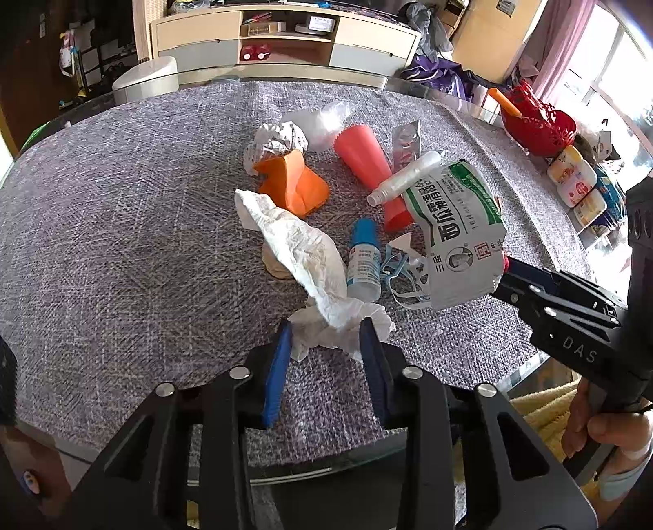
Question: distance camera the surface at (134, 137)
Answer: 0.185 meters

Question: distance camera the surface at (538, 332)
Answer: 0.087 meters

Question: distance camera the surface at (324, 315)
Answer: 0.115 meters

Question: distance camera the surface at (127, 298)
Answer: 0.117 meters

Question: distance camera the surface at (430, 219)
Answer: 0.138 meters

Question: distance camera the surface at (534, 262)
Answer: 0.205 meters

